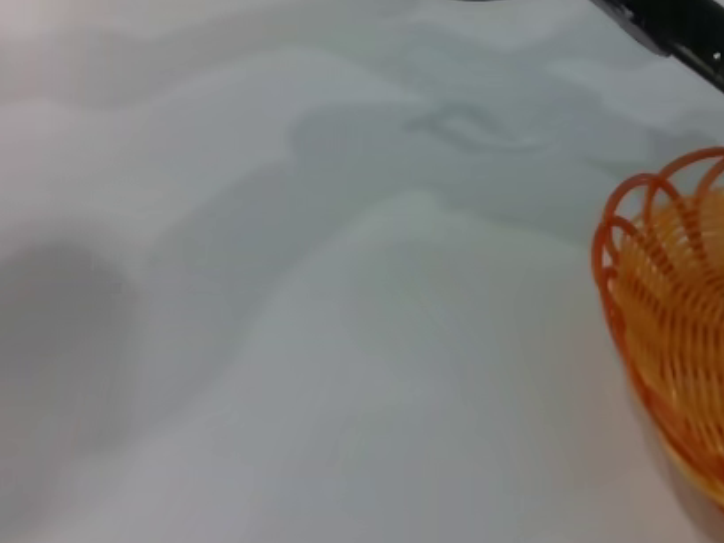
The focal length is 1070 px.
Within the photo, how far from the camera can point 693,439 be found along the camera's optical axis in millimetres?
281

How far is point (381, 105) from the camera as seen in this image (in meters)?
0.536

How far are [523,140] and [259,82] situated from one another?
0.516ft

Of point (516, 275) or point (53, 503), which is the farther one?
point (516, 275)

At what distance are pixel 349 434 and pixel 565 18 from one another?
336mm

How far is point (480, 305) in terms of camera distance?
40.1 cm

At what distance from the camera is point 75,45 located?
63.6cm

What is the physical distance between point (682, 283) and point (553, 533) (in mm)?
114

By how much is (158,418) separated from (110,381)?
2.9cm

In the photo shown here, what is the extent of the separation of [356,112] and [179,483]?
24.5cm

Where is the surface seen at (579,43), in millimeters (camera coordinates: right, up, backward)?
(117, 123, -572)

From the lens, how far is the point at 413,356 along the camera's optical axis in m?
0.382

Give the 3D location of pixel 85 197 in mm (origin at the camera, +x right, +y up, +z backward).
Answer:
(-126, 34, -494)

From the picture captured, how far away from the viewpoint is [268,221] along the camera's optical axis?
0.461 m

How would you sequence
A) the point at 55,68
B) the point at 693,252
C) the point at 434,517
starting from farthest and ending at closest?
the point at 55,68
the point at 693,252
the point at 434,517

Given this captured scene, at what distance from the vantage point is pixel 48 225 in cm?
47.7

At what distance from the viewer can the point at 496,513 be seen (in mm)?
322

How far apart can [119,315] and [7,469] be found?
0.080 meters

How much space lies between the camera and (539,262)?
41.8 cm

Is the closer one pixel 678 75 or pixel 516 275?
pixel 516 275

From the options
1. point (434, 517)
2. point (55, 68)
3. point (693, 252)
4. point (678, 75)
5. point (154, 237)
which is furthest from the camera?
point (55, 68)

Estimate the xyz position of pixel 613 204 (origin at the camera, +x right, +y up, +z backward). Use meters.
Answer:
(0.087, 0.023, -0.368)
